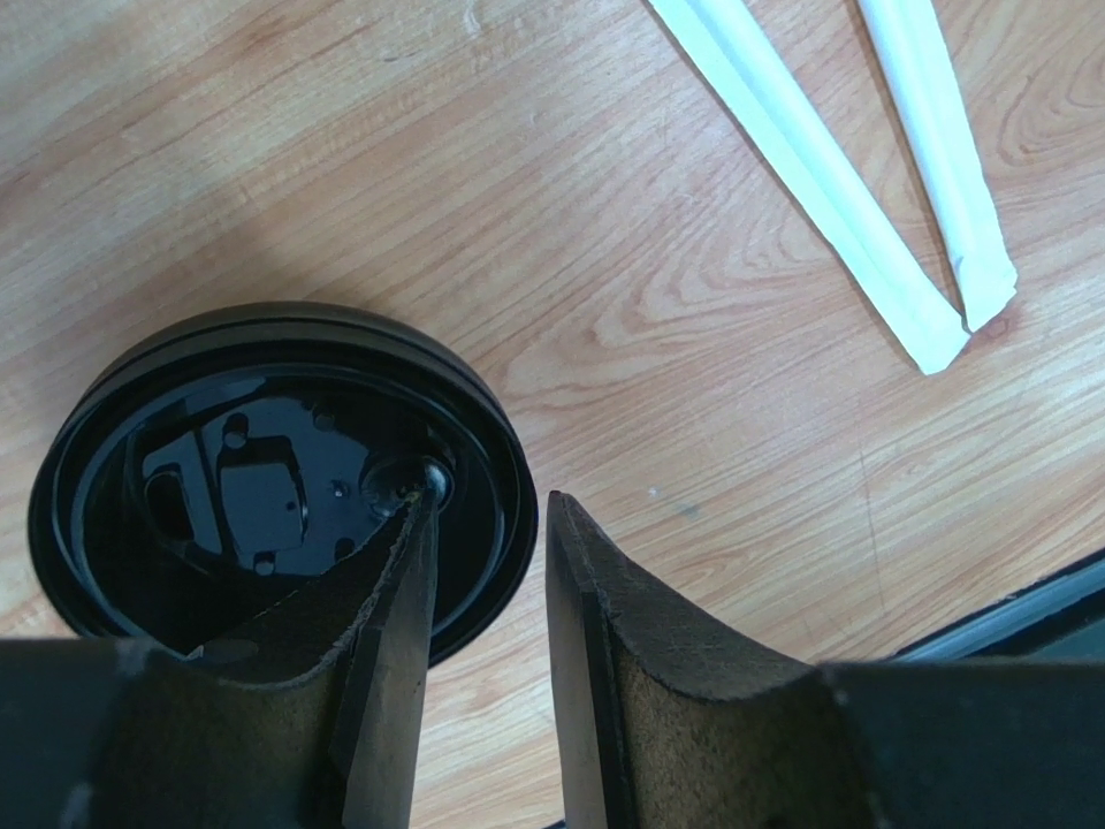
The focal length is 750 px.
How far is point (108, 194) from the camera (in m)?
0.128
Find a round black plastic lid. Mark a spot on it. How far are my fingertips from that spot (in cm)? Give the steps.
Where the fingertips would meet: pixel (492, 517), depth ≈ 14.9 cm
Round black plastic lid: pixel (258, 430), depth ≈ 13.3 cm
Forward = object depth - fingertip depth = 13.3 - 14.9 = -1.6 cm
Right of the fingertips ≈ -4.2 cm
Down from the fingertips ≈ -1.7 cm
Distance = √(forward² + right² + down²) = √((-1.6)² + (-4.2)² + (-1.7)²) = 4.8 cm
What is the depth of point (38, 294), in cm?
13.4
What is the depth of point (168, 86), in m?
0.121
